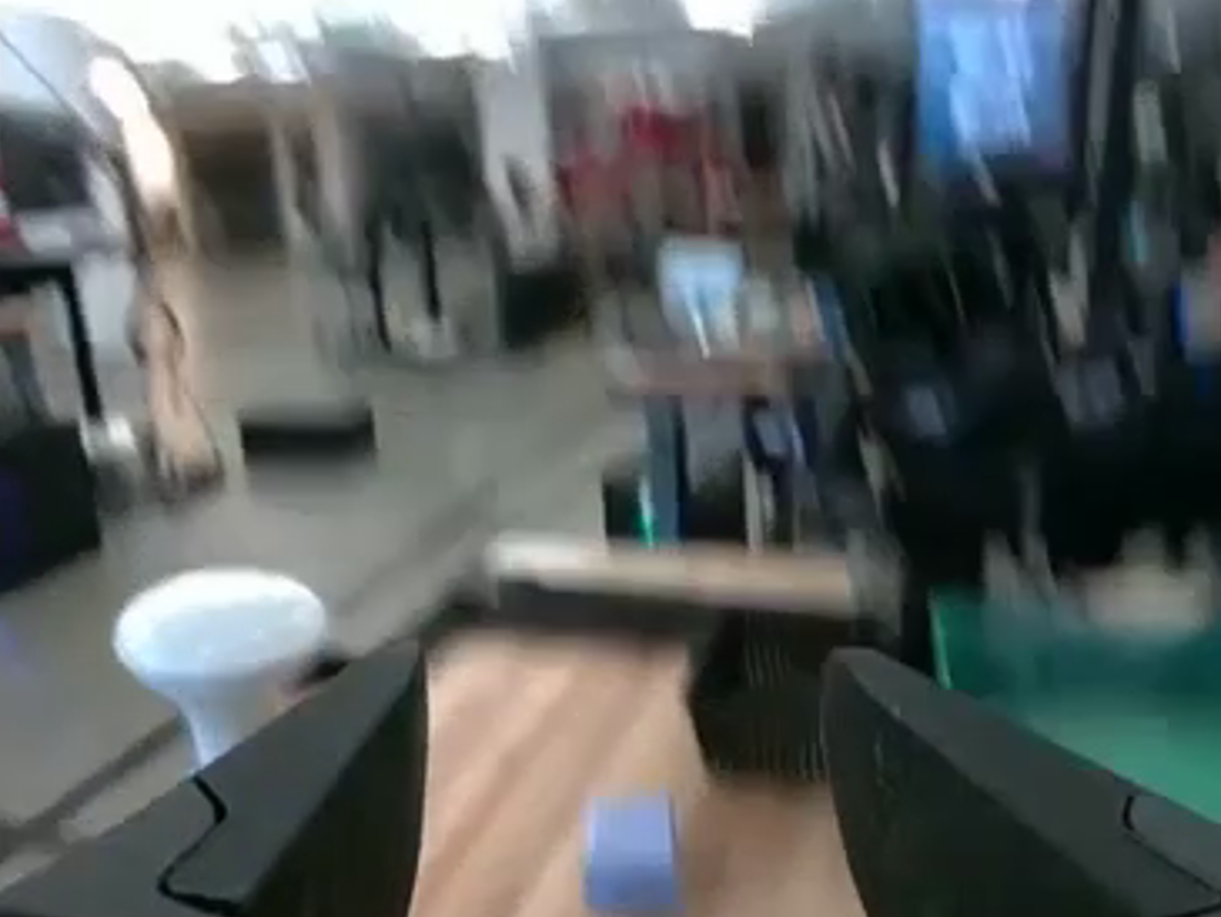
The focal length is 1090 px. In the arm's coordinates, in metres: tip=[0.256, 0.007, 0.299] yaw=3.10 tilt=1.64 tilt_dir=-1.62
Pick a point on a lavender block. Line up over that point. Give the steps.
Lavender block: at (633, 858)
Going straight down, the gripper lands: below the picture
Gap right in the picture ≈ 0.026 m
Gap up in the picture ≈ 0.354 m
Picture right, in the arm's axes = (cos(yaw), sin(yaw)) = (cos(3.10), sin(3.10)) = (-0.999, 0.042)
Picture up, in the arm's axes = (-sin(yaw), cos(yaw)) = (-0.042, -0.999)
Move = gap right × picture right + gap up × picture up = 0.026 × (-0.999, 0.042) + 0.354 × (-0.042, -0.999) = (-0.041, -0.353) m
Goal = tip + move = (0.256, 0.007) + (-0.041, -0.353) = (0.215, -0.346) m
Length of the move = √((-0.041)² + (-0.353)²) = 0.355 m
Lined up to begin with (within 0.02 m)? 0.355 ≥ 0.02, so no
